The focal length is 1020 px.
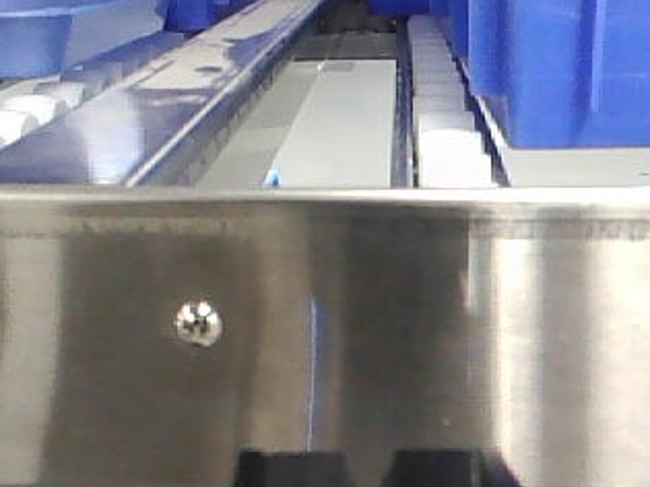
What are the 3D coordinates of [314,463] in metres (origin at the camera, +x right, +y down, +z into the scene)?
(-0.001, 0.023, 0.104)

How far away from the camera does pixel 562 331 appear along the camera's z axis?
0.21 metres

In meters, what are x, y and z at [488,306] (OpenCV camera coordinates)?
(0.033, 0.013, 0.205)

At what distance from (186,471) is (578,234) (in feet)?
0.31

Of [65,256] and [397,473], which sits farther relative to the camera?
[65,256]

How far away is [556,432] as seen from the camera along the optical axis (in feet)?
0.69

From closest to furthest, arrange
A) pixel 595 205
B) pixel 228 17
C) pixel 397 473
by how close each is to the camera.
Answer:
1. pixel 397 473
2. pixel 595 205
3. pixel 228 17

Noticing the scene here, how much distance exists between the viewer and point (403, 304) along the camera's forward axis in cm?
20.5

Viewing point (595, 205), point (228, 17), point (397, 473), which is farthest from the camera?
point (228, 17)

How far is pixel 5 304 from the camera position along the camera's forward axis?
21.1cm

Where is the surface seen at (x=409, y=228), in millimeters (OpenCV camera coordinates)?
(17, -3, 200)

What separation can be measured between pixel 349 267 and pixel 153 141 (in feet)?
0.47

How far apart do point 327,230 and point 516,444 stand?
61mm

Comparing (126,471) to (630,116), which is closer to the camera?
(126,471)

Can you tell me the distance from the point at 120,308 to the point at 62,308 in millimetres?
12

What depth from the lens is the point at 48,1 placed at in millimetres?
627

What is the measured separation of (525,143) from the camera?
1.163ft

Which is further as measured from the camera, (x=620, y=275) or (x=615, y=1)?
(x=615, y=1)

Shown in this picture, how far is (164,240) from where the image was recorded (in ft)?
0.67

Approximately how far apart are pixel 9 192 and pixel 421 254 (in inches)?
3.28

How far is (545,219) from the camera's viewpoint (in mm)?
199

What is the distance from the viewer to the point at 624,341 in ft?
0.67
